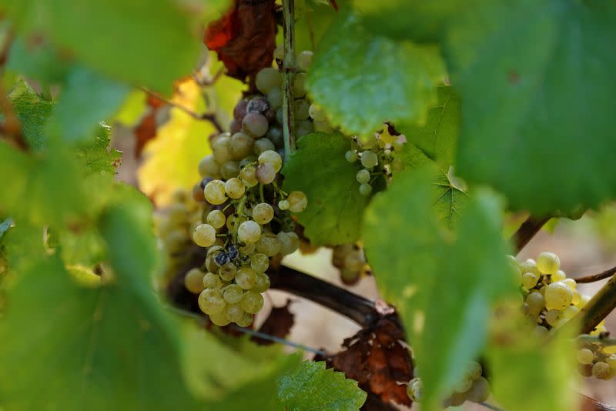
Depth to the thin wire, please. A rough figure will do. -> About 54 centimeters
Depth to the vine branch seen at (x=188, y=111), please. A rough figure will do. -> About 65 centimeters
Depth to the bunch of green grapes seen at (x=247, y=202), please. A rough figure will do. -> About 49 centimeters
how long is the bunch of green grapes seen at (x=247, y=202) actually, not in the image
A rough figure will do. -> About 14 centimeters
